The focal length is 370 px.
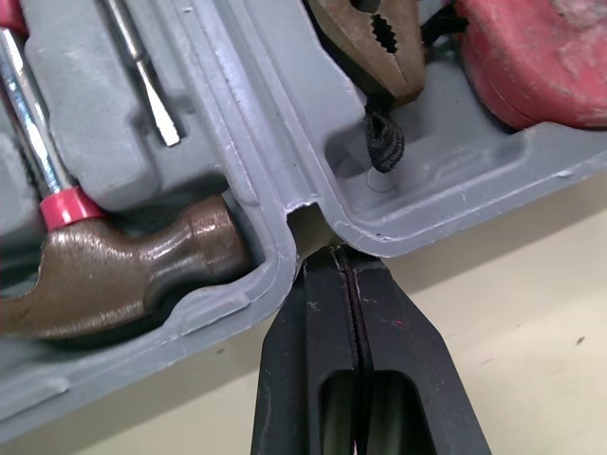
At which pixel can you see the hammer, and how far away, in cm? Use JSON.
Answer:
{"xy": [123, 275], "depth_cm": 8.9}

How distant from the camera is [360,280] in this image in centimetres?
8.3

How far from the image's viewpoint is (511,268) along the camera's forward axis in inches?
3.91

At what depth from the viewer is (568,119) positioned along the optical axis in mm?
86

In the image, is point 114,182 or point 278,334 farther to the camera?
point 114,182

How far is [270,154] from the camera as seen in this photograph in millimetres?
87

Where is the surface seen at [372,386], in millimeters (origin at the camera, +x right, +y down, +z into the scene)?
(11, 25, 60)

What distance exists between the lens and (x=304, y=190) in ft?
0.285

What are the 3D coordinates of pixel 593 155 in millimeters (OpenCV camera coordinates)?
(67, -17, 85)

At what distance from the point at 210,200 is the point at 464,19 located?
0.257 feet

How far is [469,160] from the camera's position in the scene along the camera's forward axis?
93mm

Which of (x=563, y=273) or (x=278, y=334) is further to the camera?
(x=563, y=273)

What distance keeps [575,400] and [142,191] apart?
125 mm

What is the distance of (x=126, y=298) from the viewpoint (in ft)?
0.290

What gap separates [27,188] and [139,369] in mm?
53

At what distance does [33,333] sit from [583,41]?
5.69 inches

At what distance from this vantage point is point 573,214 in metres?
0.099
